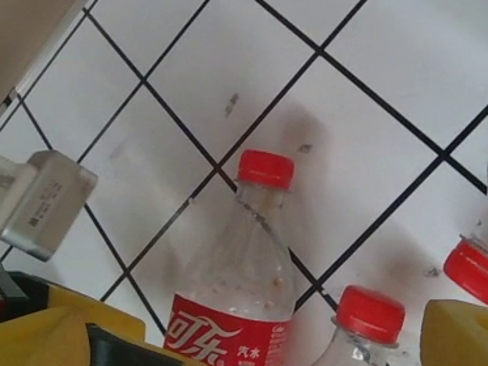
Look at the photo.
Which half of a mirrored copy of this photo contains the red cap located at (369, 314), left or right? left
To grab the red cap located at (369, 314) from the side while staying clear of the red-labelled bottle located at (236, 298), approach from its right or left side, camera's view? right
